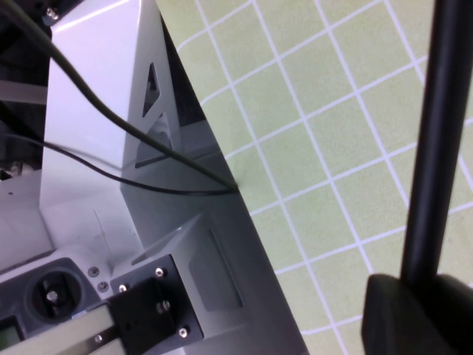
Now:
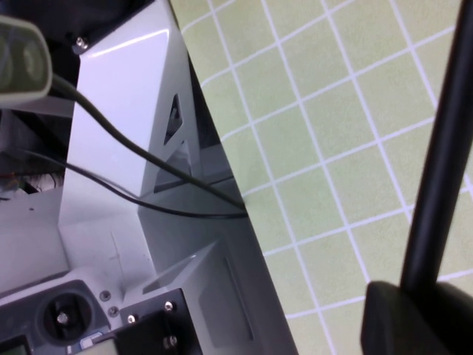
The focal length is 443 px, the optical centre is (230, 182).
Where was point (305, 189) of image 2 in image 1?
[288, 146]
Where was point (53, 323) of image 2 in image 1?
[43, 302]
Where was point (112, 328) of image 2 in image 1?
[104, 298]
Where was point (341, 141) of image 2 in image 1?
[321, 95]
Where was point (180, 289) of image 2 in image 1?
[170, 255]
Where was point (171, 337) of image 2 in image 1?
[164, 302]
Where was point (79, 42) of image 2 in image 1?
[49, 13]
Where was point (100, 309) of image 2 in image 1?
[90, 285]
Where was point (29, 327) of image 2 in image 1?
[18, 307]
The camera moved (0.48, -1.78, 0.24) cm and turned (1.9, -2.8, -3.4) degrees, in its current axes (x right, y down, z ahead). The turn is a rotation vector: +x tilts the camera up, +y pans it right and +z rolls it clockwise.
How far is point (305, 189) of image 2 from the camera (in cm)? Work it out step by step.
Match in image 1: (288, 146)
Lens distortion: small
Without the rotation = (288, 146) rotated by (-1.9, 2.8, 3.4) degrees = (312, 165)
Shift in y = 165 − 189 = -24 px
Pixels from centre = 165 − 182 = -17 px
Depth = (focal length × move down − pixels from centre × move ahead) / shift = (443 × (-1.78) − (-17) × 0.24) / (-24) = (-788.54 − (-4.08)) / (-24) = -784.46 / (-24) = 32.7 cm
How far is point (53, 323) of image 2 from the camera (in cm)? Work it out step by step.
Match in image 1: (43, 302)
Lens distortion: small
Without the rotation = (43, 302) rotated by (-1.9, 2.8, 3.4) degrees = (59, 305)
Shift in y = 305 − 323 = -18 px
Pixels from centre = 305 − 182 = 123 px
Depth = (focal length × move down − pixels from centre × move ahead) / shift = (443 × (-1.78) − 123 × 0.24) / (-18) = (-788.54 − 29.52) / (-18) = -818.06 / (-18) = 45.4 cm
